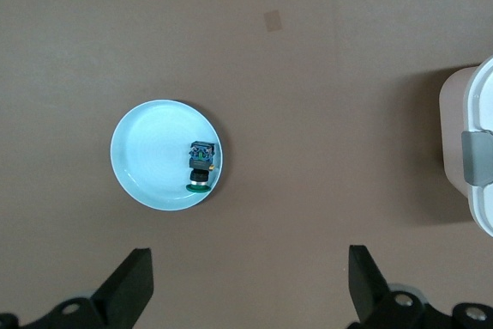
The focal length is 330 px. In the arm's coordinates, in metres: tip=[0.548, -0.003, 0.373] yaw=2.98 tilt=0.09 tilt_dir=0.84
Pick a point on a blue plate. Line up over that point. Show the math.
Blue plate: at (152, 140)
Spot straight below the gripper: (279, 125)
Error right in the image ≈ -0.210 m
Error up in the image ≈ -0.021 m
Image right, in the arm's axes = (cos(yaw), sin(yaw)) = (cos(2.98), sin(2.98)) = (-0.987, 0.161)
Image up, in the arm's axes = (-sin(yaw), cos(yaw)) = (-0.161, -0.987)
Move = error right * image right + error up * image up = -0.210 * (-0.987, 0.161) + (-0.021) * (-0.161, -0.987) = (0.211, -0.013) m
New position = tip + move = (0.548, -0.003) + (0.211, -0.013) = (0.759, -0.016) m
Distance to move = sqrt(0.211^2 + (-0.013)^2) = 0.211 m
Lined up already (within 0.02 m)? 0.211 >= 0.02, so no
